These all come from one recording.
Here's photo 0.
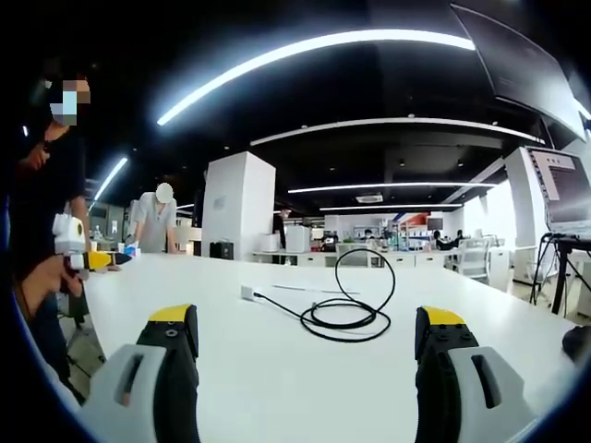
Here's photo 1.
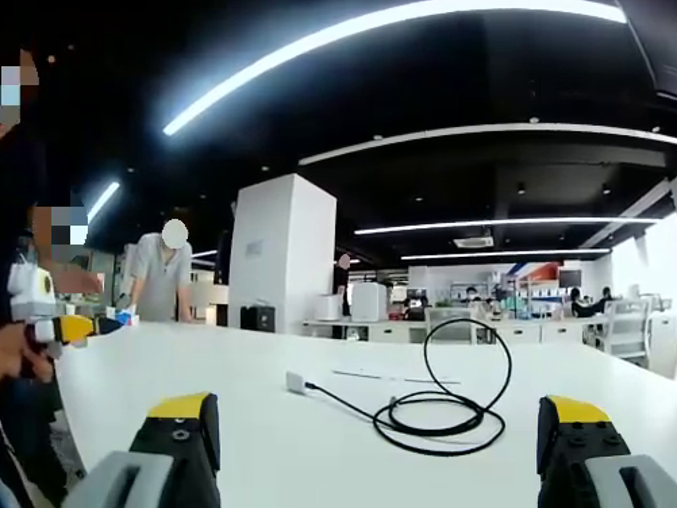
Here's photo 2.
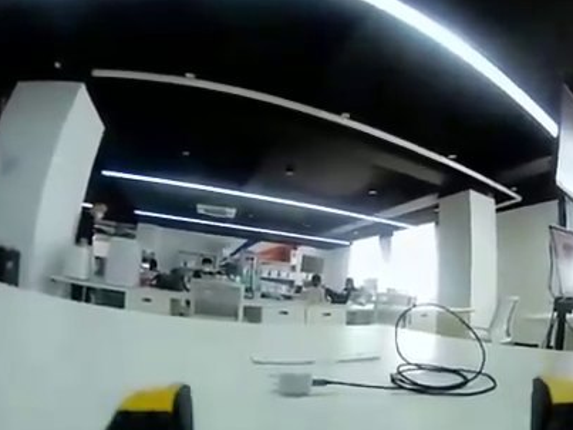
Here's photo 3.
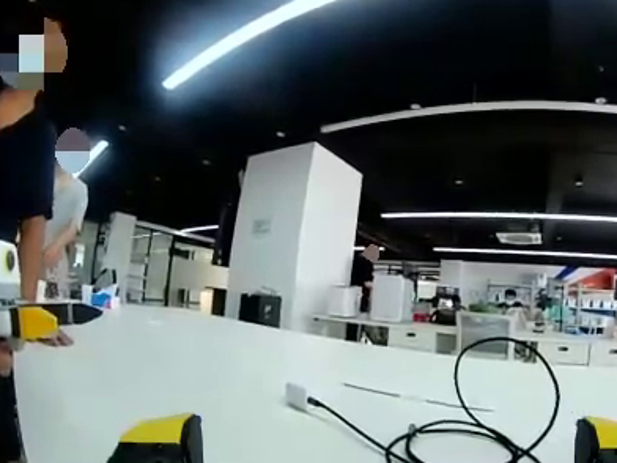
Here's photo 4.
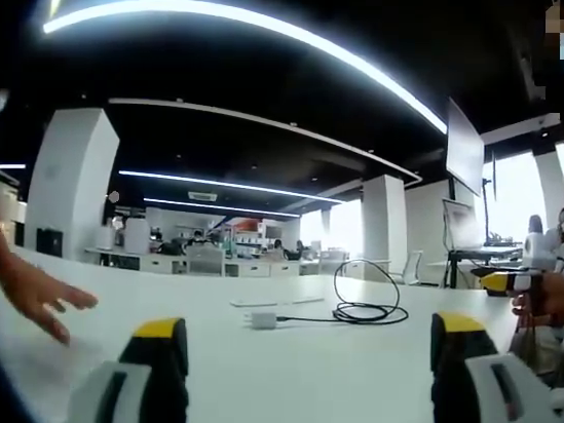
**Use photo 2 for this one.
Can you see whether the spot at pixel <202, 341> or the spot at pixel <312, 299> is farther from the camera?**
spot at pixel <312, 299>

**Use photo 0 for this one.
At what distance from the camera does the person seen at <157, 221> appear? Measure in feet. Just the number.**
5.0

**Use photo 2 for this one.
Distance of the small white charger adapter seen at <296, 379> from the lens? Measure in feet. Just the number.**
1.3

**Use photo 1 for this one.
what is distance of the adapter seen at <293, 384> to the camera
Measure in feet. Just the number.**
1.6

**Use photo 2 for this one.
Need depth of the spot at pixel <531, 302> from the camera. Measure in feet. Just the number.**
14.0

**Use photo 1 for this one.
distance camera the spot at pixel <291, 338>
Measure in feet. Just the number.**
4.6

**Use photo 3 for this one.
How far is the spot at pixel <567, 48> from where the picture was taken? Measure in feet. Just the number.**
5.9

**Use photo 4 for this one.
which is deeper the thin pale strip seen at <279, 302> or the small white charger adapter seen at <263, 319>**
thin pale strip

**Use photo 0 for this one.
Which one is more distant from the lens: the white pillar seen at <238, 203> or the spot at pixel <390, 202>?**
spot at pixel <390, 202>

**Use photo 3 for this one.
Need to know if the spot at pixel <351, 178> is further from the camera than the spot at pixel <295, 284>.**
Yes.

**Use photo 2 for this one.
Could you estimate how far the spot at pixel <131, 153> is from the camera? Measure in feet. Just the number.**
15.5

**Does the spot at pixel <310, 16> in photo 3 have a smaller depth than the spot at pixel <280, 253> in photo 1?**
Yes.

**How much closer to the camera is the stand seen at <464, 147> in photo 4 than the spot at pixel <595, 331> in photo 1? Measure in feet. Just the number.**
3.8

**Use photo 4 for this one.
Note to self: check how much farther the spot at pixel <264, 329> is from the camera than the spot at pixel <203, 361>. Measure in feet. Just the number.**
0.5

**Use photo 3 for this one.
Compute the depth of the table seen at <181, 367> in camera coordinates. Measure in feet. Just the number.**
2.1

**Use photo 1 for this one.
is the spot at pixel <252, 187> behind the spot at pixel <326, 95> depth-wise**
Yes.

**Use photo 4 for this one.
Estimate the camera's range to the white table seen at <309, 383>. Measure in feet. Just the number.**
0.7

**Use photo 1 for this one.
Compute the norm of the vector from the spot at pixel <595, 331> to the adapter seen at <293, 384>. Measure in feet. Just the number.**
10.0

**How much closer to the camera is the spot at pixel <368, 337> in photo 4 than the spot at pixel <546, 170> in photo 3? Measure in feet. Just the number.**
10.4

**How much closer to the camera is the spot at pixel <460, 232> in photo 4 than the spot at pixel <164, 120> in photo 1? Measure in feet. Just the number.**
6.0

